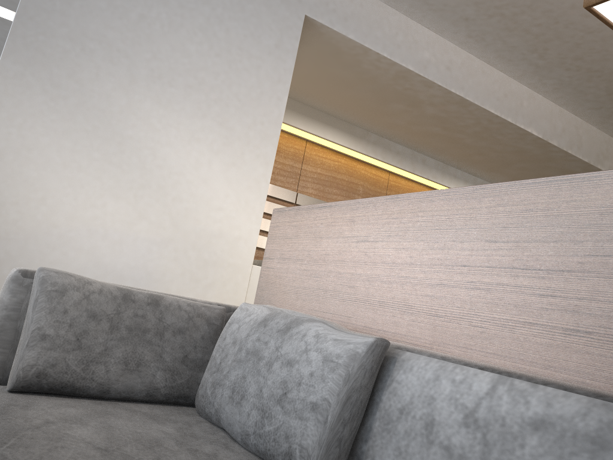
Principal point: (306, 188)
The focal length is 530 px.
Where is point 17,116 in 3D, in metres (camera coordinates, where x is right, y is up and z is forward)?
(-1.13, 0.28, 2.08)

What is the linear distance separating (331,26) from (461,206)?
1.96 metres

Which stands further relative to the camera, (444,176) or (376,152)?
(444,176)

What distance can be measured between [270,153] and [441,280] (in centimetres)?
157

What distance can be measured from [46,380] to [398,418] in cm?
85

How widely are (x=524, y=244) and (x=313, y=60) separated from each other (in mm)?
2508

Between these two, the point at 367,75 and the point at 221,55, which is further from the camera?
the point at 367,75

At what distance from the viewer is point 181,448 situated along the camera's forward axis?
3.46ft

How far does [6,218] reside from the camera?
203cm

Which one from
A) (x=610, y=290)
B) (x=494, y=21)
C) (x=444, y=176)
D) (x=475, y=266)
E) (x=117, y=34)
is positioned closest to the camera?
(x=610, y=290)

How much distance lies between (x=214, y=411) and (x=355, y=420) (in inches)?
16.7

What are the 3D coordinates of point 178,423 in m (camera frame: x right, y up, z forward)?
(-0.30, -0.55, 1.24)

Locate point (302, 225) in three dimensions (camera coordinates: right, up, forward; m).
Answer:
(-0.02, -0.13, 1.83)

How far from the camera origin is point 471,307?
1.14m

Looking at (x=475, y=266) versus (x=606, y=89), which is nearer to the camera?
(x=475, y=266)

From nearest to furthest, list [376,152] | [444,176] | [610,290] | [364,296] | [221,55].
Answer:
[610,290], [364,296], [221,55], [376,152], [444,176]

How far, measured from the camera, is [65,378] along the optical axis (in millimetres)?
1288

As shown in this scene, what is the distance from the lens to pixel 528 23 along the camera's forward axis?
122 inches

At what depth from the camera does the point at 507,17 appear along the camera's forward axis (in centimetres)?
308

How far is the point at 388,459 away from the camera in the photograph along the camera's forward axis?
0.96 metres

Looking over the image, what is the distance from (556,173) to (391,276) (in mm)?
3765

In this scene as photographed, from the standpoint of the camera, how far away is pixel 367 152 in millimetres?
4417

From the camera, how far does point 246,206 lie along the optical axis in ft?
8.42
